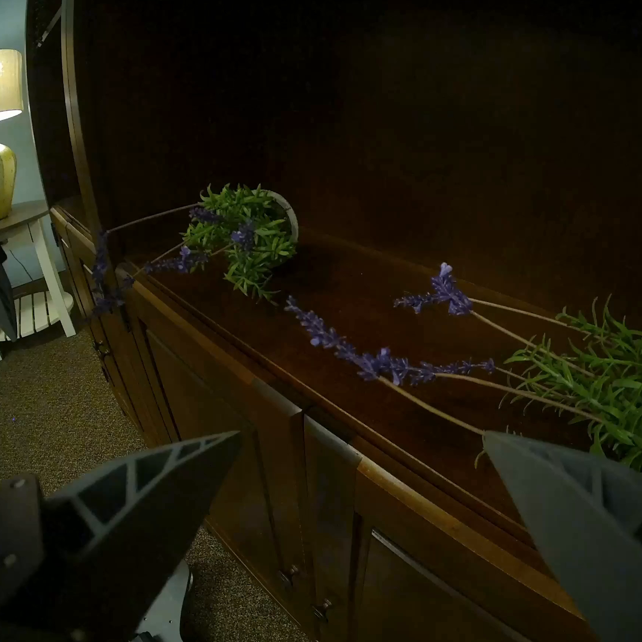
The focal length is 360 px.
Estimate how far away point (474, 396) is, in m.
0.283
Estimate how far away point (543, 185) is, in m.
0.362
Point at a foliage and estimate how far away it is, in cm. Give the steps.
Position in the image: (266, 244)
Edges: (199, 196), (279, 264)
Apparent span = √((279 − 199)² + (264 − 196)²) = 105 px
Actual span ≈ 10.8 cm
Distance = focal length × actual span ÷ apparent span = 360 × 10.8 ÷ 105 = 37.0 cm
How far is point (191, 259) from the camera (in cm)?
27.6
